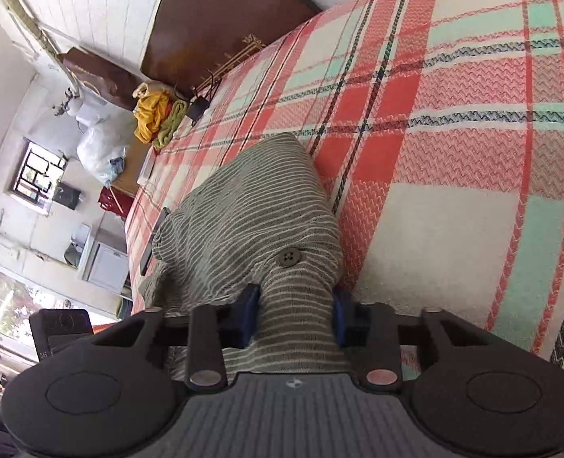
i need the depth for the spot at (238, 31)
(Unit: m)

The depth is 0.498 meters.

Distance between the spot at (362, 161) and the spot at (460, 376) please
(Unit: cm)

About 15.8 centimeters, straight-line.

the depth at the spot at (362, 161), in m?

I'd say 0.190 meters.

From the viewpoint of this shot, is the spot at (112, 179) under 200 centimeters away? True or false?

True

